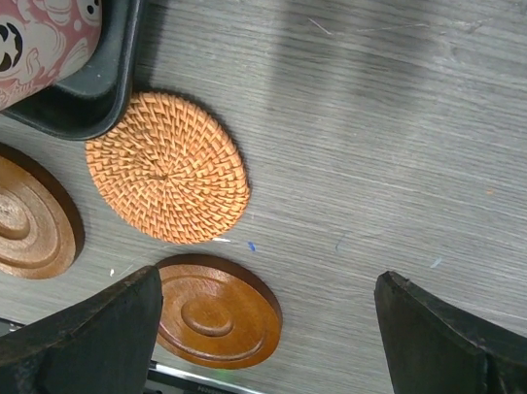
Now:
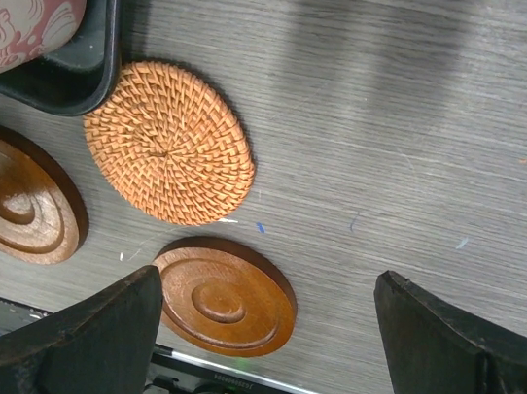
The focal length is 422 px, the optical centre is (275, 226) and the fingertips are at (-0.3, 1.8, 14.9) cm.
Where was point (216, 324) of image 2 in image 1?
[203, 337]
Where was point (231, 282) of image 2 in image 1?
[221, 298]
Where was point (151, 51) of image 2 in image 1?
[157, 83]
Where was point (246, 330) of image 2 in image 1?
[233, 343]
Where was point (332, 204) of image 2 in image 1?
[320, 226]
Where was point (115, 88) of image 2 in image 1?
[122, 115]
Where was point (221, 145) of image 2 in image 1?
[220, 170]
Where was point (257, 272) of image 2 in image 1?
[246, 287]
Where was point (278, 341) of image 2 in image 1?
[264, 353]
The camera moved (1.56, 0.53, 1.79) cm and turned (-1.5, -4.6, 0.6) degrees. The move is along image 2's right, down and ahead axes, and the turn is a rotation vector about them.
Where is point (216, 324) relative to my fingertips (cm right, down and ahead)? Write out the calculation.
In image 1: (203, 337)
Lens distortion: small
Corrected for the turn = (203, 337) rotated by (1.5, 4.6, -0.6) degrees = (239, 325)
Parallax in x = 239 - 216 = 23 px
Pixels from centre = 239 - 275 = -36 px
Depth = (focal length * move right - pixels from centre * move ahead) / parallax = (422 * 1.56 - (-36) * 1.79) / 23 = (658.32 - (-64.44)) / 23 = 722.76 / 23 = 31.4 cm
Right of the camera = (x - centre x) * depth / focal length = (216 - 275) * 31.4 / 422 = -4.4 cm
Down from the camera = (y - centre y) * depth / focal length = (324 - 226) * 31.4 / 422 = 7.3 cm
Offset = (right, down, depth) - fingertips = (-4.4, 7.3, 31.4) - (-0.3, 1.8, 14.9) = (-4.1, 5.5, 16.5) cm
If I closed now, would that point be between the fingertips? no
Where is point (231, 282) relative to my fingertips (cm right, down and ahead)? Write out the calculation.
In image 1: (221, 298)
Lens distortion: small
Corrected for the turn = (221, 298) rotated by (1.5, 4.6, -0.6) degrees = (256, 287)
Parallax in x = 256 - 231 = 25 px
Pixels from centre = 256 - 275 = -19 px
Depth = (focal length * move right - pixels from centre * move ahead) / parallax = (422 * 1.56 - (-19) * 1.79) / 25 = (658.32 - (-34.01)) / 25 = 692.33 / 25 = 27.7 cm
Right of the camera = (x - centre x) * depth / focal length = (231 - 275) * 27.7 / 422 = -2.9 cm
Down from the camera = (y - centre y) * depth / focal length = (282 - 226) * 27.7 / 422 = 3.7 cm
Offset = (right, down, depth) - fingertips = (-2.9, 3.7, 27.7) - (-0.3, 1.8, 14.9) = (-2.6, 1.9, 12.8) cm
If I closed now, would that point be between the fingertips? no
